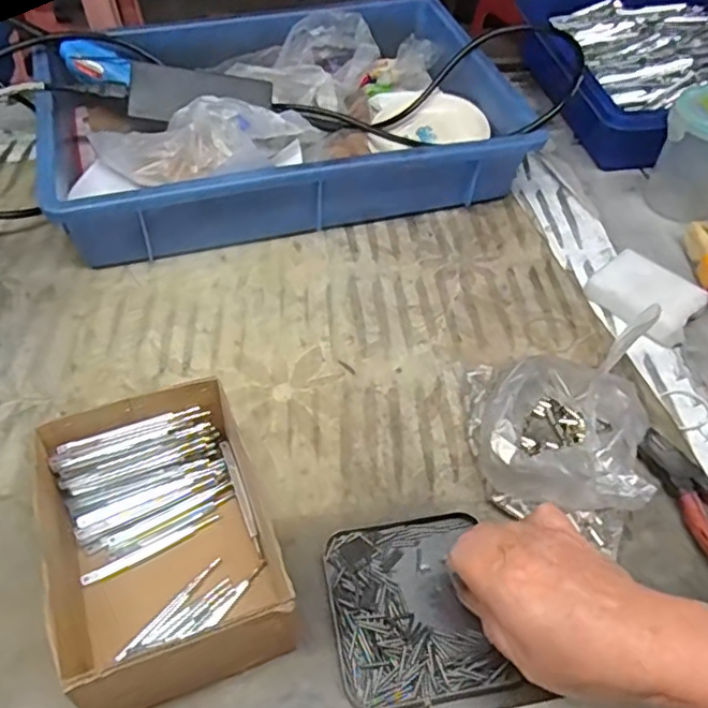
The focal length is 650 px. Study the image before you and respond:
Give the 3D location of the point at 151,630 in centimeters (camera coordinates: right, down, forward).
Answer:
(-11.0, 15.0, 35.4)

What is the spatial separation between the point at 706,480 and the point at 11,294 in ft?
1.742

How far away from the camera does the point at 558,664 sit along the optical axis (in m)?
0.295

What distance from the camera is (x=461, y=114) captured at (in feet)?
2.193

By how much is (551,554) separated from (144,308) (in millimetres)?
358

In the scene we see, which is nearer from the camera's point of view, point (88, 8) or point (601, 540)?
point (601, 540)

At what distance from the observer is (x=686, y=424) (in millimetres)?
479

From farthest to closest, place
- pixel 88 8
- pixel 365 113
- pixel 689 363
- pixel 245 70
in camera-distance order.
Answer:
pixel 88 8, pixel 365 113, pixel 245 70, pixel 689 363

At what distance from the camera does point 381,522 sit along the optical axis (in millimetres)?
412

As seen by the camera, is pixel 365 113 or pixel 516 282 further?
pixel 365 113

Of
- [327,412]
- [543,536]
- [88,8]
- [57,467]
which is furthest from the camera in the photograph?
[88,8]

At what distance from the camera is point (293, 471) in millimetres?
436

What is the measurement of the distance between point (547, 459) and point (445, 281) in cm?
21.1

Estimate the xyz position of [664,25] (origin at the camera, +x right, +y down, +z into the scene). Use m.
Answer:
(0.354, -0.375, 0.747)

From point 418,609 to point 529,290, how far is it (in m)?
0.295

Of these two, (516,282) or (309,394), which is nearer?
(309,394)

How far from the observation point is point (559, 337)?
20.79 inches

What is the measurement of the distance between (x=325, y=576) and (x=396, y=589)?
0.138 feet

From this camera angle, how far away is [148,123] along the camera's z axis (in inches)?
22.77

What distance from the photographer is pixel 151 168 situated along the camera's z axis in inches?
21.79

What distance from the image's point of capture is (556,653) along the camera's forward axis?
0.966 feet

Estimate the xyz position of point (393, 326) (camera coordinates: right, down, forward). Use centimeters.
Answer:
(3.1, -2.2, 52.6)

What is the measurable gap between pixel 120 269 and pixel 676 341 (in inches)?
17.91
